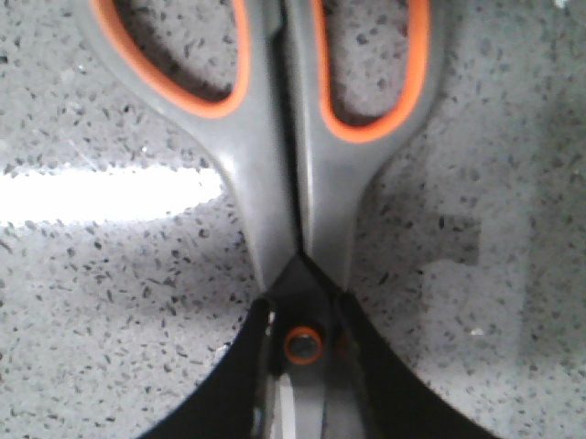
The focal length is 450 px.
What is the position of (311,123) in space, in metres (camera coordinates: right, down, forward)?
(0.003, -0.019, 0.098)

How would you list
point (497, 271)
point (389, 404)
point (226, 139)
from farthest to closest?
1. point (497, 271)
2. point (226, 139)
3. point (389, 404)

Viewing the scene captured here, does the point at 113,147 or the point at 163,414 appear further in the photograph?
the point at 163,414

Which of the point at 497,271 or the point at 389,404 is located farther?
the point at 497,271

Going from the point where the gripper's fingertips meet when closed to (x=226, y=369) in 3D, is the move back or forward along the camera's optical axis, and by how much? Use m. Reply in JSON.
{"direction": "back", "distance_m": 0.035}

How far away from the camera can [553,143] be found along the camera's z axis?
0.115 metres

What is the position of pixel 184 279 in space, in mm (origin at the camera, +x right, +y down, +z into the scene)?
(-31, 19, 123)

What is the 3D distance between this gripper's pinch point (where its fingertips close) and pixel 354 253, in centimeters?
2.5

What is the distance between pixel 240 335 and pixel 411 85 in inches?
2.63

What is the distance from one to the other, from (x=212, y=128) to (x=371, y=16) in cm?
4.5

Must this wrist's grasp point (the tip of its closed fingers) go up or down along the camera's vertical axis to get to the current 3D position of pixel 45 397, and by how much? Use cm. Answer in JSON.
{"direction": "down", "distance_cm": 2.3}

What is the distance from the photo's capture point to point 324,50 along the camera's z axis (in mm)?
96

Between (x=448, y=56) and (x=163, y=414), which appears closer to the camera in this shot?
(x=448, y=56)

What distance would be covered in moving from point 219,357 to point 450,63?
100 mm

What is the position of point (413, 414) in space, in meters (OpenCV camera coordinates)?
(0.018, 0.031, 0.068)

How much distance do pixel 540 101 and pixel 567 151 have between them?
0.049 ft

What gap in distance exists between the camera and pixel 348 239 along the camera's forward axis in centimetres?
10.8

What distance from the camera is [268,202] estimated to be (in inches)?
4.08

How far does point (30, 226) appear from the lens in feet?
0.389

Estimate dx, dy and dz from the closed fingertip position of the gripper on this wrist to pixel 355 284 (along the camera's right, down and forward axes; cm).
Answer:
(1.6, -1.1, 0.7)

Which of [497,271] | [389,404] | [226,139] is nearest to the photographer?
[389,404]

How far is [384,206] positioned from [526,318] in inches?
2.12

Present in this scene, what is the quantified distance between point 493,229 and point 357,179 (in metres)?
0.044

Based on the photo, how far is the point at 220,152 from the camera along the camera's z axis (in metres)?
0.100

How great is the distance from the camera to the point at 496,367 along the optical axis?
0.133 metres

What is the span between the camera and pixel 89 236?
4.71 inches

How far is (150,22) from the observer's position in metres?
0.103
